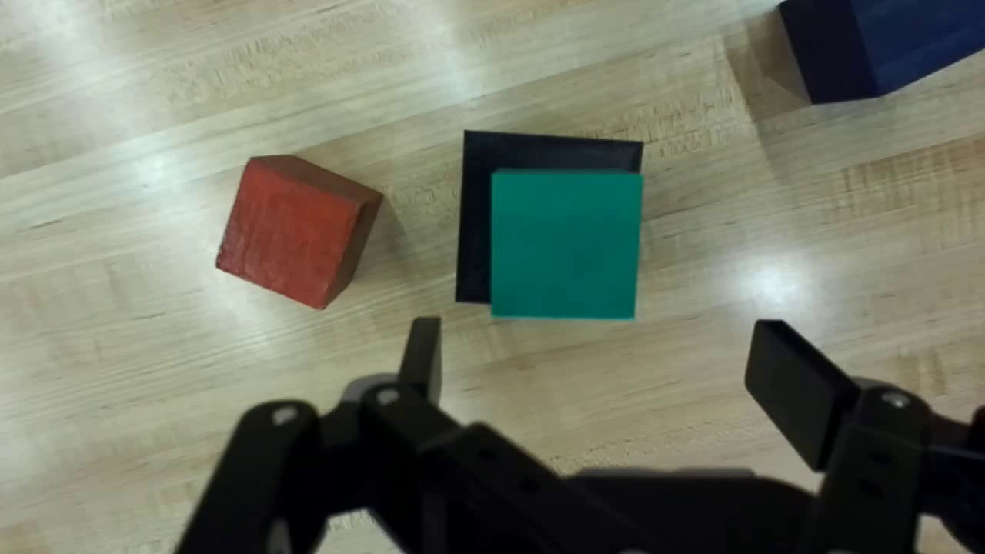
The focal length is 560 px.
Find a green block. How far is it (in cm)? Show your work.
Location: (565, 212)
Edge pixels: (564, 317), (567, 170)
Size in the image = sqrt((567 - 564)^2 + (317 - 170)^2) = 147 px
Real size ≈ 3.2 cm
Depth = focal length * real size / size in the image = 560 * 3.2 / 147 = 12.2 cm
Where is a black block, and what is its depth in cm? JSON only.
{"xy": [497, 151], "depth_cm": 20.1}
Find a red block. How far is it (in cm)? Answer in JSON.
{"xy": [302, 216], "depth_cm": 23.4}
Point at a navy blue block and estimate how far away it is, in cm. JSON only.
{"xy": [870, 45], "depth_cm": 21.2}
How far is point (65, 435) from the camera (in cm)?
32.3
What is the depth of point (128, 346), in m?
0.309
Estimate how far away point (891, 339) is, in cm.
29.4
